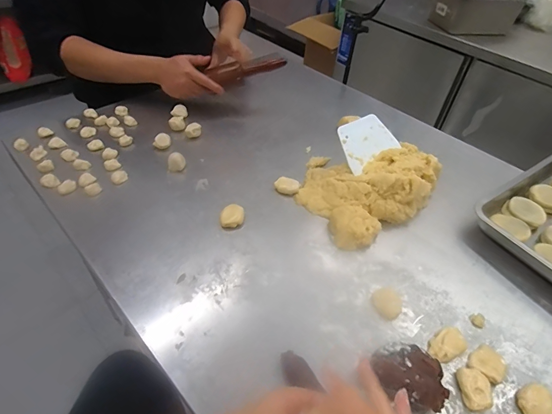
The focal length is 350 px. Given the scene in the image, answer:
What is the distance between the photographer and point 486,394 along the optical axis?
0.417 meters

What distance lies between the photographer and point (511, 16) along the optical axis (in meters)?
1.412

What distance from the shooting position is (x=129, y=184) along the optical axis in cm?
65.1

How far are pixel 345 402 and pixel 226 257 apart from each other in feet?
1.025

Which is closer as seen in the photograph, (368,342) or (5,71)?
(368,342)

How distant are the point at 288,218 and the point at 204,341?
0.250m

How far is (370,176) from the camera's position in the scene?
630 mm

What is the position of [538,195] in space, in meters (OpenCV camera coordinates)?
(0.515, -0.023, 0.668)

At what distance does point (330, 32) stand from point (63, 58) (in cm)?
149.5

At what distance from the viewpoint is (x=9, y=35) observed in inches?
69.37

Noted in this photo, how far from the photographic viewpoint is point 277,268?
54.5 cm

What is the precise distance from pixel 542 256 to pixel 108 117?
0.872 m

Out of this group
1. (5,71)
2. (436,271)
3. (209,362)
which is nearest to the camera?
(209,362)

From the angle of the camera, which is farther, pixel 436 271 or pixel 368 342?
pixel 436 271

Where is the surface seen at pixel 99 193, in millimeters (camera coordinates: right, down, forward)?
(-318, -24, 634)

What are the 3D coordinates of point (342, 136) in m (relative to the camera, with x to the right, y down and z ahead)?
(0.125, -0.134, 0.647)

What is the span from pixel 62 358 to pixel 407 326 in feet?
4.123

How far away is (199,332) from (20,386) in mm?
1120

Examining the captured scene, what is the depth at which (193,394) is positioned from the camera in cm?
42.2

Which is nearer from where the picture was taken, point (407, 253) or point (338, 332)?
point (338, 332)

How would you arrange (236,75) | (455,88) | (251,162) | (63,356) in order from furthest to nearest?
(455,88), (63,356), (236,75), (251,162)

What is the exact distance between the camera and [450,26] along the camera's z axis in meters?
1.395

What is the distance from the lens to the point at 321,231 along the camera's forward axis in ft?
1.959
